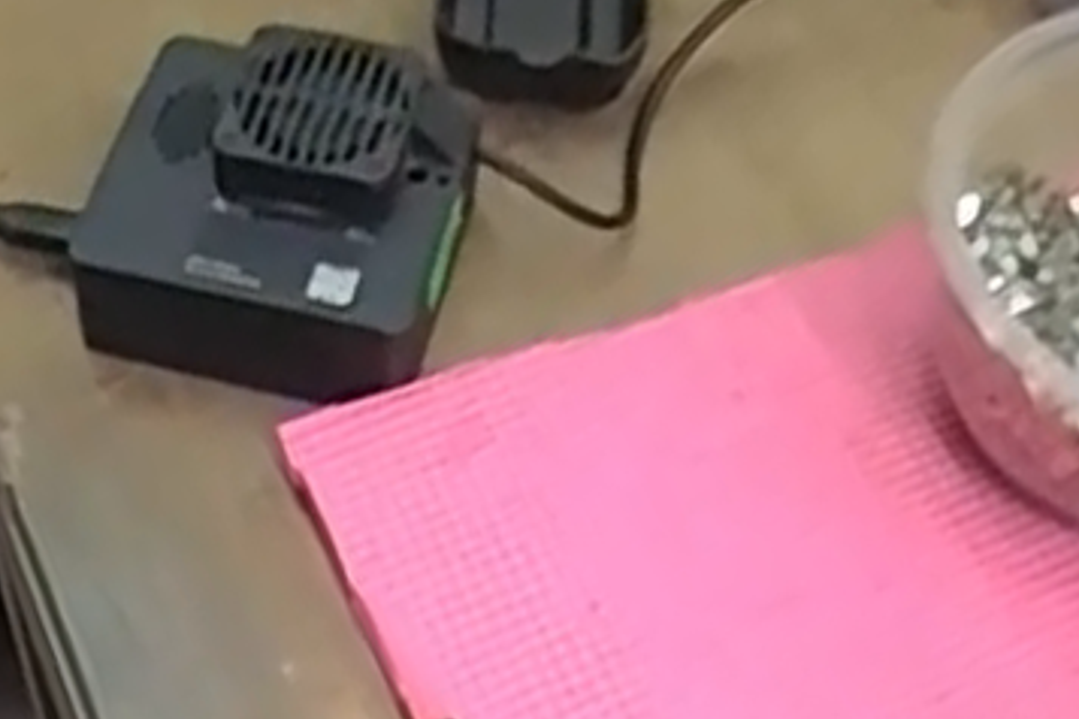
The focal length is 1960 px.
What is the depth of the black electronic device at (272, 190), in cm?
43.7
